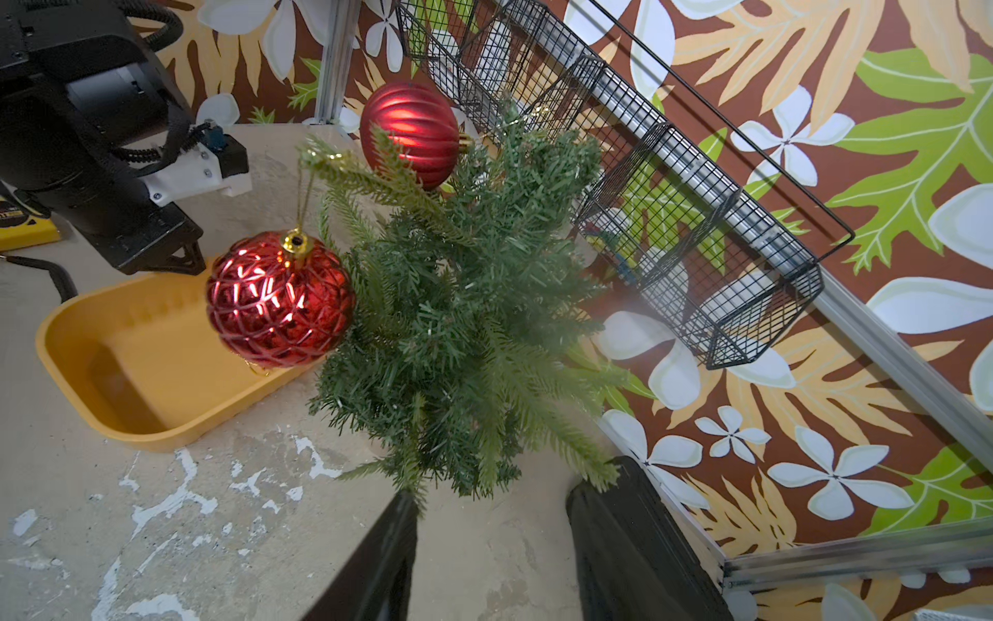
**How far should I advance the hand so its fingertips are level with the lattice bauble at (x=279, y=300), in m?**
0.057

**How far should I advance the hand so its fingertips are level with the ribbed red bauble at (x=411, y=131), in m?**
0.142

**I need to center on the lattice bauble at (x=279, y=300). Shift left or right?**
left

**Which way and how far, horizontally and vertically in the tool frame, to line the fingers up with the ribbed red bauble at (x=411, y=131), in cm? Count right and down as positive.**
[-4.6, -8.4]

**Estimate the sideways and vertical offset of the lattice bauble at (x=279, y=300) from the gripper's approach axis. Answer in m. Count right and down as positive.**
[-0.083, -0.031]

